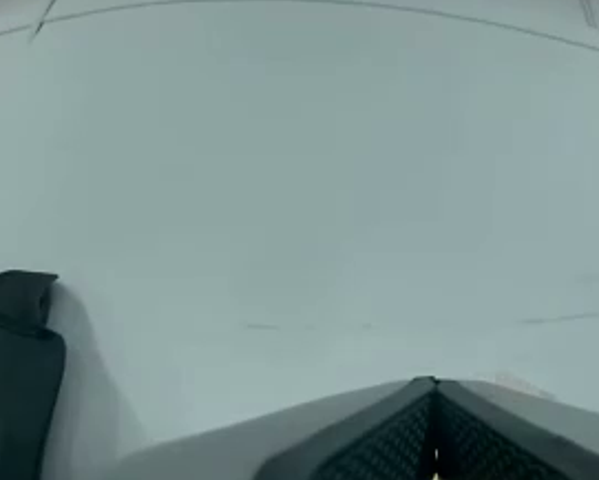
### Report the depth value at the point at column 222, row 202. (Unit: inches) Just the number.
38.8

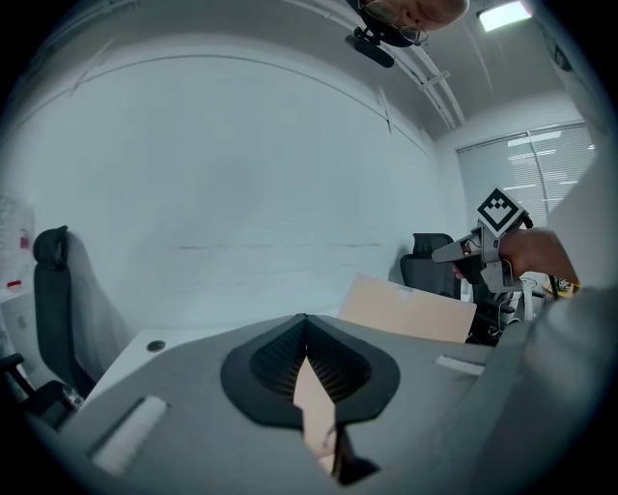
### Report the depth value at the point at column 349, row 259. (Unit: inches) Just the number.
29.7

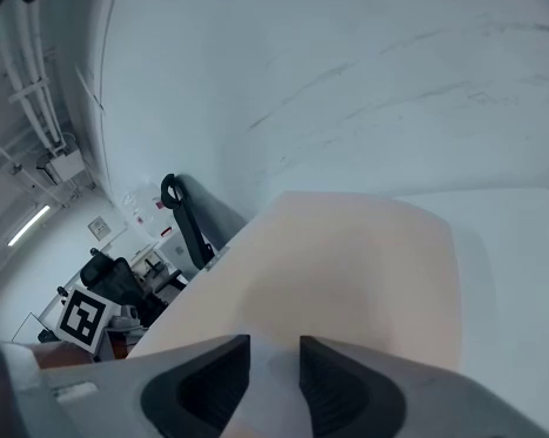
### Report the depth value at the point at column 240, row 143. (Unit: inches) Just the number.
23.5

